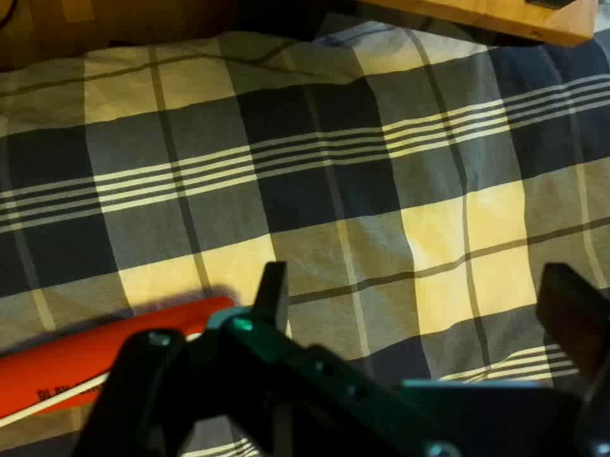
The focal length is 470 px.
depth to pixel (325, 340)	20.3in
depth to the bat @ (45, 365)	17.3in
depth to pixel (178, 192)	19.3in
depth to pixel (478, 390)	3.7in
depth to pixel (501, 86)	21.0in
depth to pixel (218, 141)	19.6in
